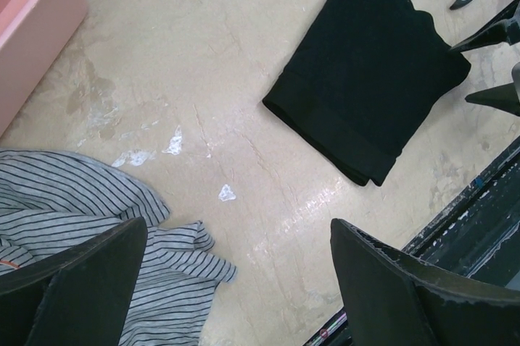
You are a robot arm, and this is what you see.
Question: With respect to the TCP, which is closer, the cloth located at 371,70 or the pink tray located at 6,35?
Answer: The pink tray

